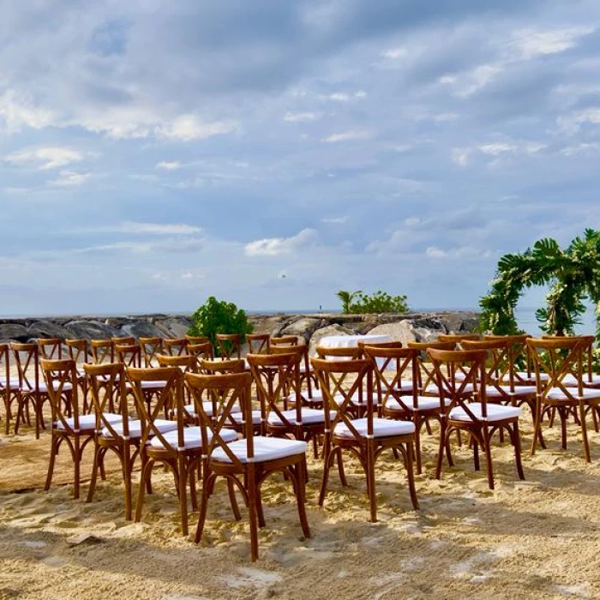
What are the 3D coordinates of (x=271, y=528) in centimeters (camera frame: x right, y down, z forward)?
(-15, 119, 386)

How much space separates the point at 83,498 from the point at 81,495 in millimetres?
95

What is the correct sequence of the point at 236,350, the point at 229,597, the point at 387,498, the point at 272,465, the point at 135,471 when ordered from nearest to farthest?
the point at 229,597
the point at 272,465
the point at 387,498
the point at 135,471
the point at 236,350

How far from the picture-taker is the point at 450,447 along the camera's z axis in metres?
5.77

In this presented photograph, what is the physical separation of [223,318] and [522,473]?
24.0 ft

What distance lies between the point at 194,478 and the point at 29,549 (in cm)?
90

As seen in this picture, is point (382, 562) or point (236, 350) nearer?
point (382, 562)

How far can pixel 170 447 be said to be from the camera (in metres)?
3.87

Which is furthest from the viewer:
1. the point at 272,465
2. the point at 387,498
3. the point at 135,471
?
the point at 135,471

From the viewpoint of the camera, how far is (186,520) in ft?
12.5

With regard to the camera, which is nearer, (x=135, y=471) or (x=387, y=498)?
(x=387, y=498)

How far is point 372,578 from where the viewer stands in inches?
124

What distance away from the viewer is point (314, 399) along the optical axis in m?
5.46

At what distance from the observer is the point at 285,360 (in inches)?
174

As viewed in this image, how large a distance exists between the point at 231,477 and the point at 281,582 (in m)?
0.63

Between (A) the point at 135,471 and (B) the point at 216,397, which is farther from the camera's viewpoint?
(A) the point at 135,471

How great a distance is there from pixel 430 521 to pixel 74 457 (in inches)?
87.9

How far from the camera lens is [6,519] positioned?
421 centimetres

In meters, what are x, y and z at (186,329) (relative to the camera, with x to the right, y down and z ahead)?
(-2.03, 0.53, 13.23)

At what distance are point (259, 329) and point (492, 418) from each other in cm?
842

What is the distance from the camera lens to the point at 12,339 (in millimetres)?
11859

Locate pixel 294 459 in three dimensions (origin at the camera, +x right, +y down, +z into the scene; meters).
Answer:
(-0.03, 0.79, 3.67)

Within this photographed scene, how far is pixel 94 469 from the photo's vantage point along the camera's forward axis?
445 cm
